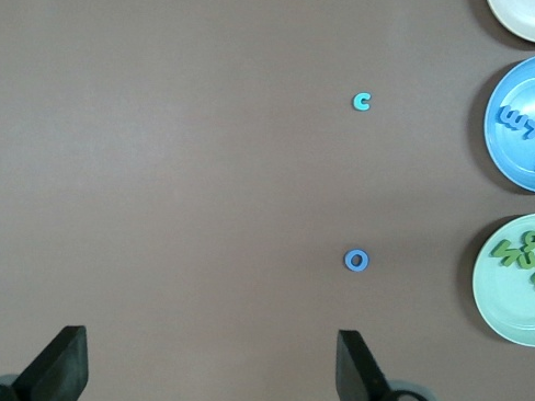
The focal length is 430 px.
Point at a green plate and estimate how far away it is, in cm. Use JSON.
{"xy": [532, 302], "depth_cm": 63.2}
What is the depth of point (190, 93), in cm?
62.8
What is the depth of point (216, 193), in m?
0.638
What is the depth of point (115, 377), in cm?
66.4
